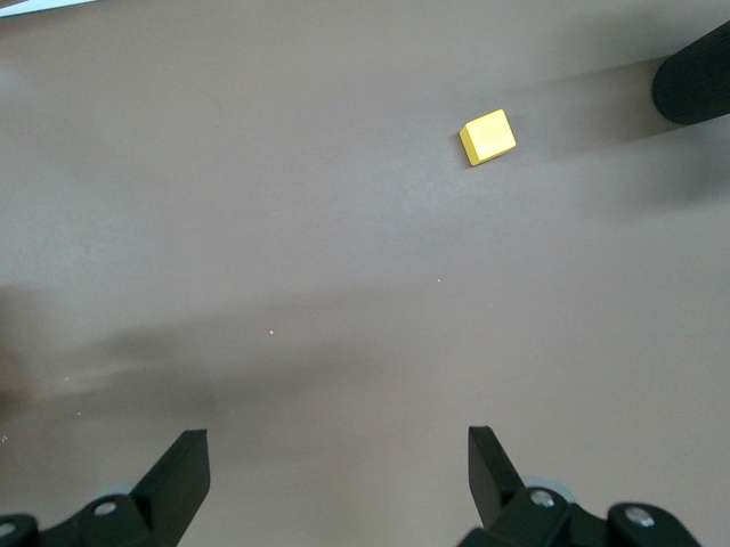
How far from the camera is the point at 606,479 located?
2.088ft

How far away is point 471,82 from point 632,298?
14.53 inches

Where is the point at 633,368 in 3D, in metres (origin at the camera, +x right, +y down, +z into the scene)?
(0.375, 0.132, 0.618)

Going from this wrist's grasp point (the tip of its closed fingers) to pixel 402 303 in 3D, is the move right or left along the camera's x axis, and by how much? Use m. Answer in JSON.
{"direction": "right", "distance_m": 0.058}

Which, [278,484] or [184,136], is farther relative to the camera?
[278,484]

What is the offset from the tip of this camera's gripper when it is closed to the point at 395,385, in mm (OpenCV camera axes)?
(50, 98, 467)

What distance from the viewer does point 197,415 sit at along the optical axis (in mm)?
643

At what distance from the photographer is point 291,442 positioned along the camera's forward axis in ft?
2.111

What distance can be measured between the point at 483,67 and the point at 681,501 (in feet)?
2.232

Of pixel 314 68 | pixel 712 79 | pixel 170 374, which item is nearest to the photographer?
pixel 712 79

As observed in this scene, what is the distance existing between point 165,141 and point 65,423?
1.450 feet

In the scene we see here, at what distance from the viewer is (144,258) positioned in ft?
2.036

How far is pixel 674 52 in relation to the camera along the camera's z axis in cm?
57.4

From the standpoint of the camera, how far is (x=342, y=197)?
1.984ft

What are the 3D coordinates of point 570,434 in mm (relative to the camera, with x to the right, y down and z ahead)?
(292, 230, 631)

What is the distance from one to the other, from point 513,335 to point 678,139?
1.120ft

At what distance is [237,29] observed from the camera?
1.920 feet

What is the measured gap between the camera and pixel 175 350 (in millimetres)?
634

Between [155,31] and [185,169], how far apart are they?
18.6 cm

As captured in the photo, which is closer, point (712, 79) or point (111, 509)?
point (111, 509)

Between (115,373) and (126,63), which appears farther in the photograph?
(115,373)

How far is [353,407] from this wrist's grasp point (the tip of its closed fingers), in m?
0.489

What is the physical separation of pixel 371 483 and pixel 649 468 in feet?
1.326

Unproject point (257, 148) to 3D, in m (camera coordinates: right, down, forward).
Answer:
(-0.151, -0.173, 0.601)

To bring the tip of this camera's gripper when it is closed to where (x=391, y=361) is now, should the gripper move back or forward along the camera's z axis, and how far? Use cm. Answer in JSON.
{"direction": "forward", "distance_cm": 46.3}

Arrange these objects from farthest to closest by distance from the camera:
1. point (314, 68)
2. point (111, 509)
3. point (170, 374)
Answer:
point (170, 374), point (314, 68), point (111, 509)

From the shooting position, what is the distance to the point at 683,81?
0.520m
